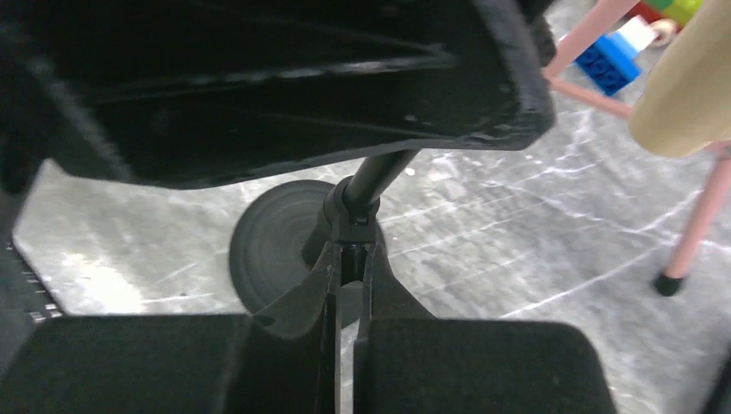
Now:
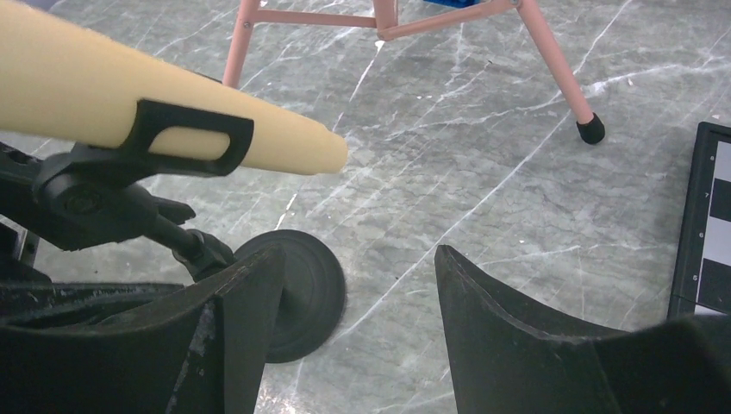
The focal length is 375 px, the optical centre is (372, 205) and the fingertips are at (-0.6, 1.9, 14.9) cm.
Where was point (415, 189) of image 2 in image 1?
[491, 253]
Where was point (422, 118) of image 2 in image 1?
[524, 181]
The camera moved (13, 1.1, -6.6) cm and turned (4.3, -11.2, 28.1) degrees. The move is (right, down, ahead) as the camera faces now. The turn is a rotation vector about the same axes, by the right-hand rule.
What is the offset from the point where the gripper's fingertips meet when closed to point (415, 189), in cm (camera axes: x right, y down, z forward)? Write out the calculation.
Match in image 1: (491, 253)
Lens distortion: small
With the camera's turn undone = (491, 253) rotated by (-4.3, 11.2, -28.1) degrees = (593, 200)
Shift in x = 593 − 415 = 178 px
Pixels from centre = 593 − 372 = 221 px
Depth = (focal length × move right − pixels from centre × move ahead) / shift = (375 × 13 − 221 × (-6.6)) / 178 = (4875 − (-1458.6)) / 178 = 6333.6 / 178 = 35.6 cm
Right of the camera = (x − centre x) × depth / focal length = (415 − 372) × 35.6 / 375 = 4.1 cm
Down from the camera = (y − centre y) × depth / focal length = (189 − 205) × 35.6 / 375 = -1.5 cm
Offset = (right, down, depth) − fingertips = (4.1, -1.5, 35.6) − (-0.6, 1.9, 14.9) = (4.7, -3.4, 20.7) cm
If I closed now, would that point be between the fingertips? no
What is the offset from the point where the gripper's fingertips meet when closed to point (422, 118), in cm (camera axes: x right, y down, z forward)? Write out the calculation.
Match in image 1: (524, 181)
Lens distortion: small
With the camera's turn undone = (524, 181) rotated by (-4.3, 11.2, -28.1) degrees = (586, 113)
Shift in x = 586 − 422 = 164 px
Pixels from centre = 586 − 372 = 214 px
Depth = (focal length × move right − pixels from centre × move ahead) / shift = (375 × 13 − 214 × (-6.6)) / 164 = (4875 − (-1412.4)) / 164 = 6287.4 / 164 = 38.3 cm
Right of the camera = (x − centre x) × depth / focal length = (422 − 372) × 38.3 / 375 = 5.1 cm
Down from the camera = (y − centre y) × depth / focal length = (118 − 205) × 38.3 / 375 = -8.9 cm
Offset = (right, down, depth) − fingertips = (5.1, -8.9, 38.3) − (-0.6, 1.9, 14.9) = (5.7, -10.8, 23.4) cm
If I closed now, would that point be between the fingertips? no
